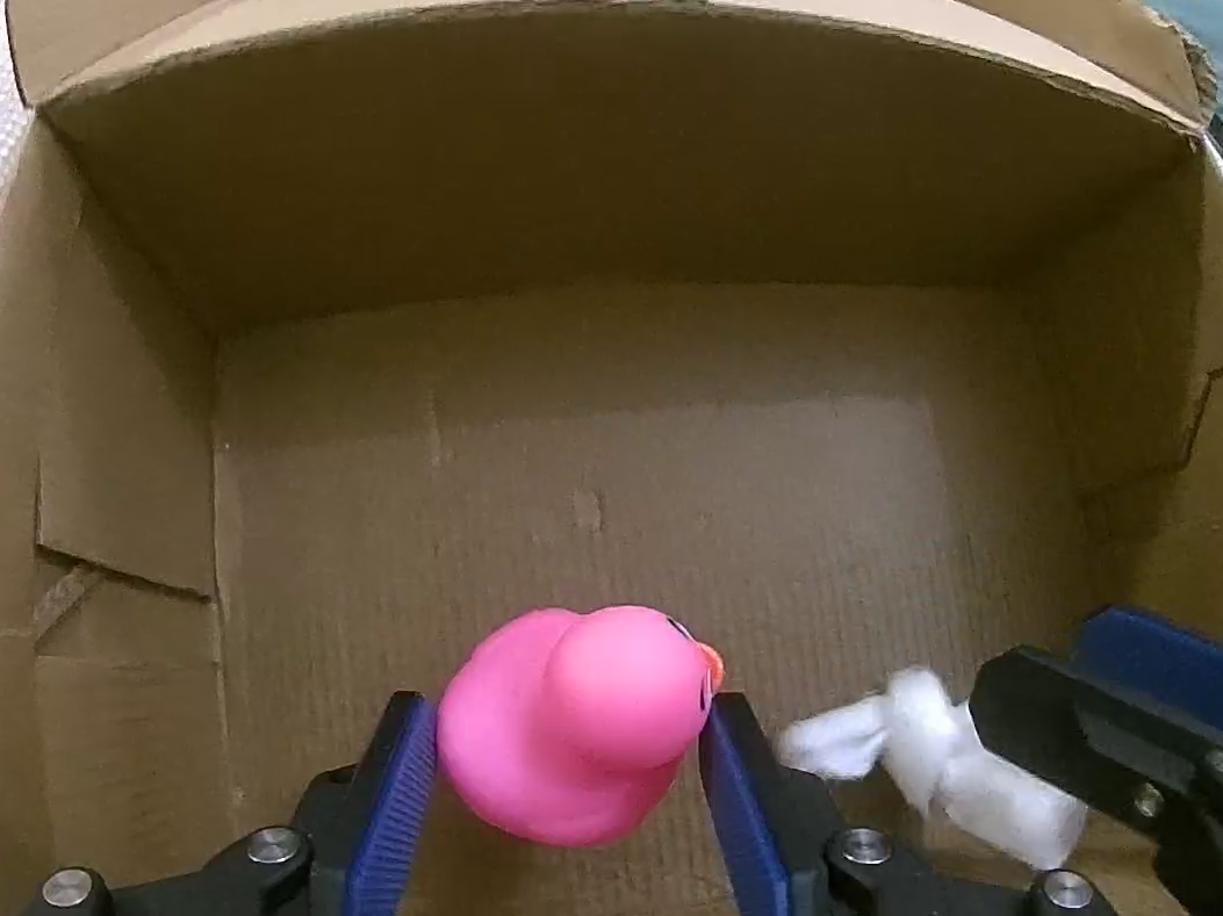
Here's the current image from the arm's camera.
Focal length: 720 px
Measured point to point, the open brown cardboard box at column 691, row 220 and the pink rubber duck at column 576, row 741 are 13.0 cm apart.
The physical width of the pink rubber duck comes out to 4.1 cm.
